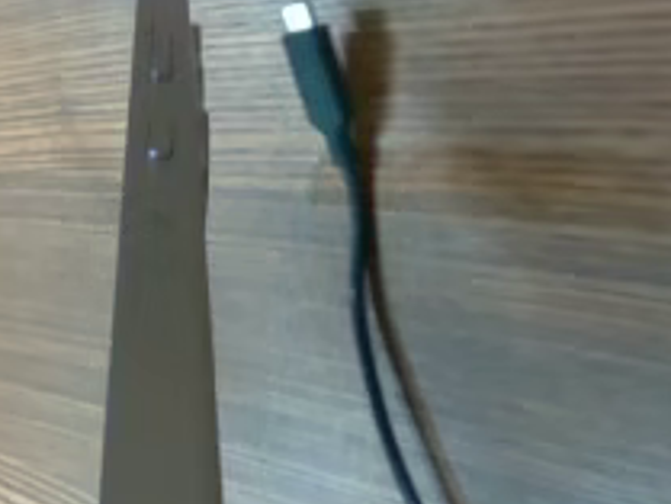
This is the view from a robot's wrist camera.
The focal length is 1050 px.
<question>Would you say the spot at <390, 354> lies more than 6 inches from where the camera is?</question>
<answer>Yep</answer>
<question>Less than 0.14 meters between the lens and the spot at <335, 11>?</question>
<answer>Nope</answer>
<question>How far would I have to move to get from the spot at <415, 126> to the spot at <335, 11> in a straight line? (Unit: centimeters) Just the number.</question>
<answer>3.4</answer>
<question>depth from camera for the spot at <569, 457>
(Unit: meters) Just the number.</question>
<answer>0.238</answer>
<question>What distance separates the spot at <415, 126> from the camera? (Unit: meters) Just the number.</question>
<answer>0.241</answer>
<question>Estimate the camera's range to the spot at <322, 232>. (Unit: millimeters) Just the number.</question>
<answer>266</answer>
